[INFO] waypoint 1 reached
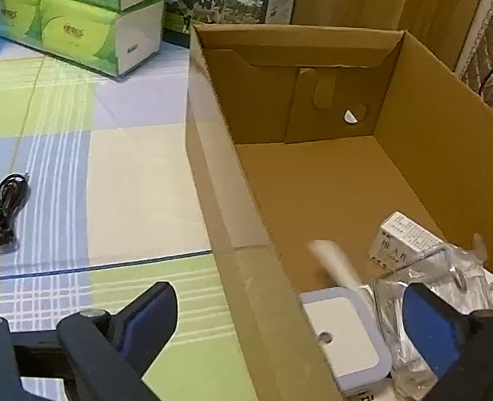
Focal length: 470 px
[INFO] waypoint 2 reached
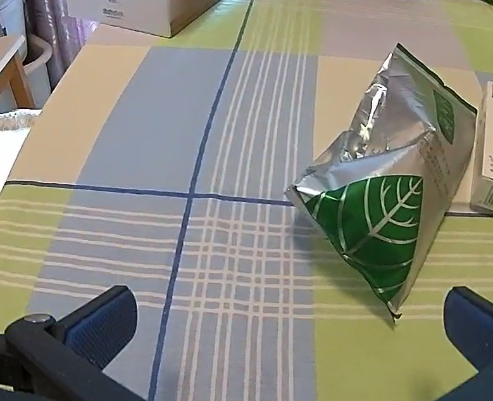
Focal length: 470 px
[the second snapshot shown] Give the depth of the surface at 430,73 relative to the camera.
12.7 inches
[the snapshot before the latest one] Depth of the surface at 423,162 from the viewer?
17.0 inches
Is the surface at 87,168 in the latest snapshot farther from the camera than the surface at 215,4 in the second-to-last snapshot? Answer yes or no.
no
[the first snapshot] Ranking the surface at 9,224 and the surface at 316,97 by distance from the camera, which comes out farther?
the surface at 316,97
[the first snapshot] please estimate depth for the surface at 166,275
13.9 inches
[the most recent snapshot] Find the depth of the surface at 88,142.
12.4 inches
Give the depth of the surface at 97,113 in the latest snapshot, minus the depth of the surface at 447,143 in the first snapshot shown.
-2.2 inches
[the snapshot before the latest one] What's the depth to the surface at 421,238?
13.8 inches
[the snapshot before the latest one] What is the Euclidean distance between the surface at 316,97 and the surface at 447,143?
5.3 inches
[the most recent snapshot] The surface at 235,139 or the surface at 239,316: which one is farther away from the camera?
the surface at 235,139
